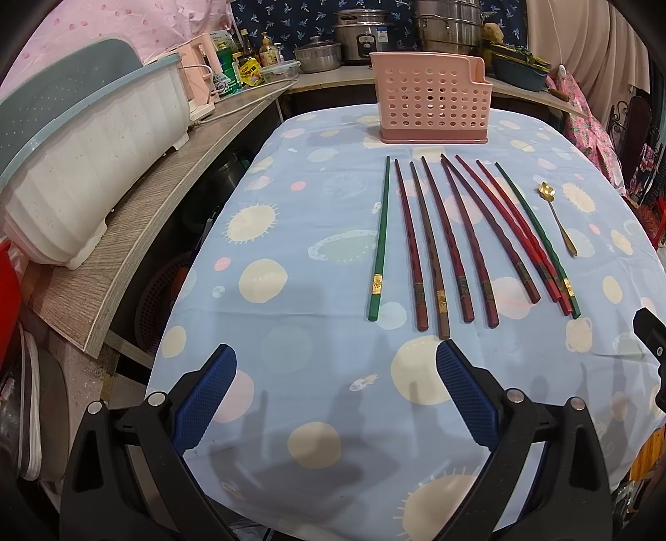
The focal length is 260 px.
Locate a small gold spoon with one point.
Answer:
(558, 217)

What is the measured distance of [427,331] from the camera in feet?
0.587

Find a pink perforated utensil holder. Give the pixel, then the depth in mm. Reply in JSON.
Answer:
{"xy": [433, 104], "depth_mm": 300}

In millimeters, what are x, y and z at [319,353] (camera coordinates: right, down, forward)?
(-11, 62, 183)

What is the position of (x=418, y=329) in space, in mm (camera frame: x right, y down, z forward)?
(63, 44, 181)

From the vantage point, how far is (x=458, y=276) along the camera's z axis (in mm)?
198

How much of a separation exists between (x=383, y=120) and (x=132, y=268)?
38.9cm

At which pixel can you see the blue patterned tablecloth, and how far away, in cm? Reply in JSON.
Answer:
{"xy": [291, 316], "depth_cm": 20.7}

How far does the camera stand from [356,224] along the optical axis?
25.8cm

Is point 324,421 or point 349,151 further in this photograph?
point 349,151

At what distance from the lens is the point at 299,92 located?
2.255 feet

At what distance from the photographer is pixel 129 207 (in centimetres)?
27.3

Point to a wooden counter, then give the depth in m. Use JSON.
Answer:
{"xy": [146, 217], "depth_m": 0.239}

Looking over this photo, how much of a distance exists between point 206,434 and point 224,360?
0.369 ft

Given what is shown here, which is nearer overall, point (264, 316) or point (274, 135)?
point (264, 316)

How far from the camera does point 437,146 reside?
0.334m

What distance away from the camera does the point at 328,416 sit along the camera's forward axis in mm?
152

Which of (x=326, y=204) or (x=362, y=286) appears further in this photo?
(x=326, y=204)

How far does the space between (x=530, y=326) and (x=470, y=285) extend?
65 mm

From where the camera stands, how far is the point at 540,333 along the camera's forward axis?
15.3 cm

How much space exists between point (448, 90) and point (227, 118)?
415 mm
